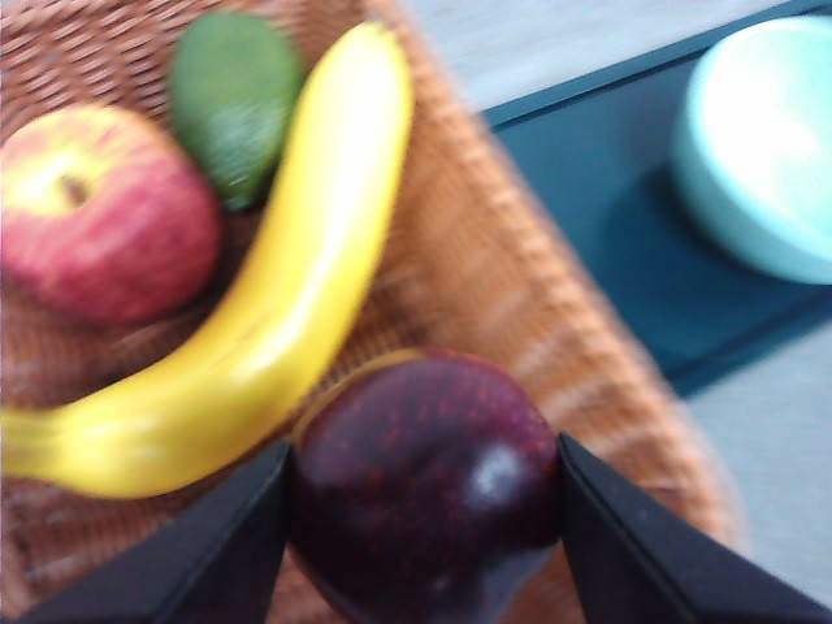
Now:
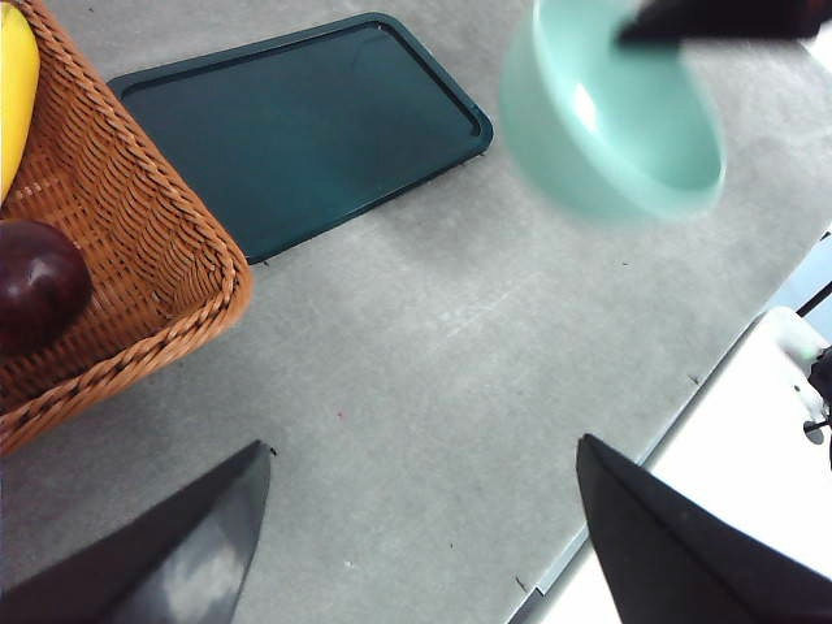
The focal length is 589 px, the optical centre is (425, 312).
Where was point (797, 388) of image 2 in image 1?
out of view
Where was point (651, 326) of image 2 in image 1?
out of view
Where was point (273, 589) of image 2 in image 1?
out of view
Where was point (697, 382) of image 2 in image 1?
out of view
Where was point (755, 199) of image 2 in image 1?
out of view
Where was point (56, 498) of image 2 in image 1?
out of view
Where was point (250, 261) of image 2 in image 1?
hidden
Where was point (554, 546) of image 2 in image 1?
out of view
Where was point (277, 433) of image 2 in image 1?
out of view
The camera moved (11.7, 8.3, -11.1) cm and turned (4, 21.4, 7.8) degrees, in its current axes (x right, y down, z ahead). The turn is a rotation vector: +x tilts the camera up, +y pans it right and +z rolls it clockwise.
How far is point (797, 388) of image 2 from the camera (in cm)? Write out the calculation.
Match in image 1: out of view, so can't triangulate
Estimated depth: about 49.1 cm
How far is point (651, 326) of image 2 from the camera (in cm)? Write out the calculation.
Match in image 1: out of view, so can't triangulate
Estimated depth: about 46.8 cm
